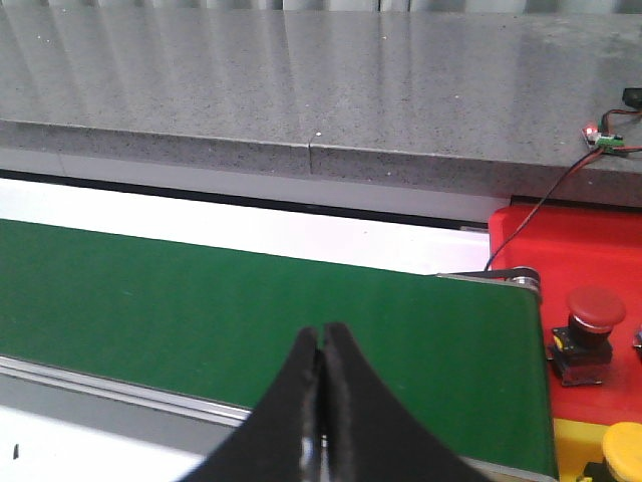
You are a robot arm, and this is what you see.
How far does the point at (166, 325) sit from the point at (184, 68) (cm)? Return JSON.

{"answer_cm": 53.2}

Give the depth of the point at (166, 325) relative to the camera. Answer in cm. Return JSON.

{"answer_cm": 37.1}

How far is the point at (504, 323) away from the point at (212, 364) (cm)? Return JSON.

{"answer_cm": 20.7}

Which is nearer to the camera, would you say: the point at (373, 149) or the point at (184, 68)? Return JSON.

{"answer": "point at (373, 149)"}

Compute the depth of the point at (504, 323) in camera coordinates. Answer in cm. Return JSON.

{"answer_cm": 35.3}

